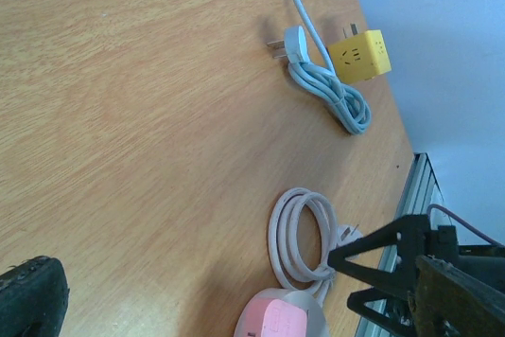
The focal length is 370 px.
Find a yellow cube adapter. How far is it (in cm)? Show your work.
Pixel: (358, 56)
Edge pixels: (352, 36), (369, 79)
Span in the image = sqrt((369 - 352)^2 + (79 - 36)^2) = 46 px
Actual span: about 5.9 cm
Depth = focal length * actual span / span in the image = 370 * 5.9 / 46 = 47.5 cm
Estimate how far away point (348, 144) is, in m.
0.498
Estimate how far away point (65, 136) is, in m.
0.210
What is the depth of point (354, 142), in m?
0.515
